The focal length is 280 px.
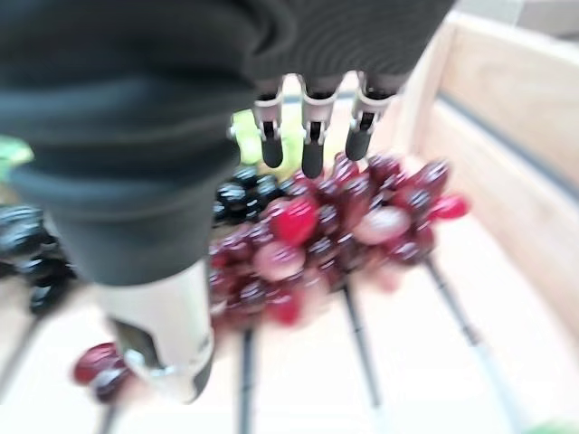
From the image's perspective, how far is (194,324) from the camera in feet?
0.250

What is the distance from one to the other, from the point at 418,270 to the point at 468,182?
127 millimetres

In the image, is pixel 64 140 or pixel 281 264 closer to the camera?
pixel 64 140

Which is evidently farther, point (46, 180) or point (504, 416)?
point (504, 416)

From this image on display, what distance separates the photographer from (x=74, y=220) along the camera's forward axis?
52 mm

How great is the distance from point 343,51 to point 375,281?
0.688ft

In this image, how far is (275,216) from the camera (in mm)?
202

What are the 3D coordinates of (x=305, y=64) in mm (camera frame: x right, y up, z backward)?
(7, 38, -66)

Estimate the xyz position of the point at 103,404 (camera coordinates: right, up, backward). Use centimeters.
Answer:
(-11.1, -11.2, -18.5)

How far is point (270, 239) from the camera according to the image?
20.4 centimetres

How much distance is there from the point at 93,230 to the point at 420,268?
10.18 inches

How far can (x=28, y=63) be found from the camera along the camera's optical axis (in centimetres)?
3.9

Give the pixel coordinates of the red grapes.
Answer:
(317,235)

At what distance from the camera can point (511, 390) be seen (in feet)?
0.607

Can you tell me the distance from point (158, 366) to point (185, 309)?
0.020 metres

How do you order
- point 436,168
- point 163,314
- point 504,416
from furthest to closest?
point 436,168, point 504,416, point 163,314

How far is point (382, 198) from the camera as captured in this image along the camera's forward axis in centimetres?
22.4

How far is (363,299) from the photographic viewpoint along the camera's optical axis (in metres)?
0.234
